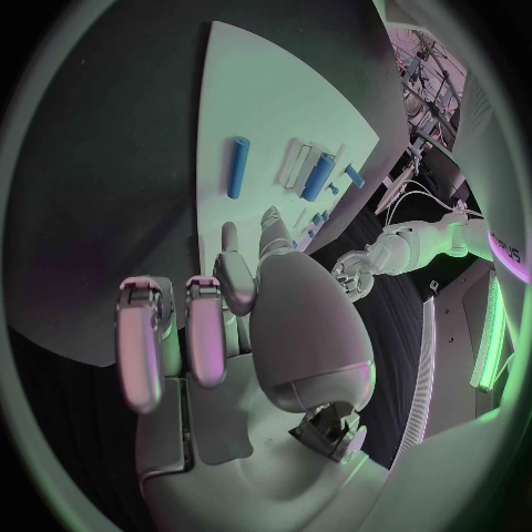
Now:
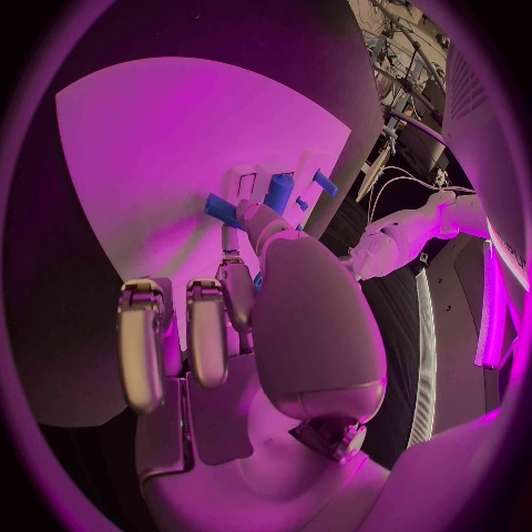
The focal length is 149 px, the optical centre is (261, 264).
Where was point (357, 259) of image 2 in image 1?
[373, 254]
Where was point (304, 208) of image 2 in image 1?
[335, 193]
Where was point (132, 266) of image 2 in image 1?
[208, 183]
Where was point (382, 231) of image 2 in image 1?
[398, 233]
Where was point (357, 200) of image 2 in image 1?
[376, 212]
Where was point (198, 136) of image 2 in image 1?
[284, 106]
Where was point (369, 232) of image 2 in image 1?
[386, 232]
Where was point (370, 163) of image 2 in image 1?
[393, 179]
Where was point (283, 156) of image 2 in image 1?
[327, 143]
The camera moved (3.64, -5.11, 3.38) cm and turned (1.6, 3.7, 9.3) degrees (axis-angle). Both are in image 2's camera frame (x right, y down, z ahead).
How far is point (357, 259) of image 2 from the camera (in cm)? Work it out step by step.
In image 1: (373, 254)
Lens distortion: too large to triangulate
Depth ≈ 31.6 cm
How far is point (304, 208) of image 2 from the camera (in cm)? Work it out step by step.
In image 1: (335, 193)
Lens distortion: too large to triangulate
Depth ≈ 23.3 cm
